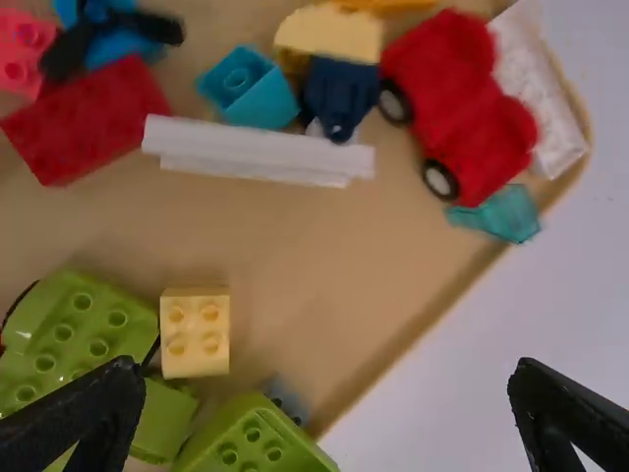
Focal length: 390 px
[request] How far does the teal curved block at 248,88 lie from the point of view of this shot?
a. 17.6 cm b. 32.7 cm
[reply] a. 17.6 cm
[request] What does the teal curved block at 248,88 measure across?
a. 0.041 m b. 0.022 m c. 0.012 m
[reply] a. 0.041 m
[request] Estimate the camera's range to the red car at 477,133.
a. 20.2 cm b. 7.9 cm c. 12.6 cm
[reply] a. 20.2 cm
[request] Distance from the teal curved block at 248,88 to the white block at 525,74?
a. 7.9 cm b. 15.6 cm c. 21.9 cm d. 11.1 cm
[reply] b. 15.6 cm
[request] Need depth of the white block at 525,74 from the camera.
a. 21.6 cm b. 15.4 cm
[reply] a. 21.6 cm
